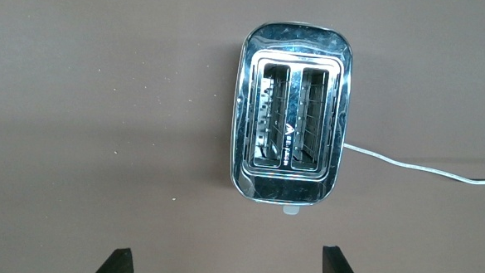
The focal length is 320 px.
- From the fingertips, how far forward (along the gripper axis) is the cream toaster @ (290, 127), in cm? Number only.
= 27.4
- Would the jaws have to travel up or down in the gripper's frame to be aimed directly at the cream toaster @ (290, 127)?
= up
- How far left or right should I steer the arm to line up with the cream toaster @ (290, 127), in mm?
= 69 to the right
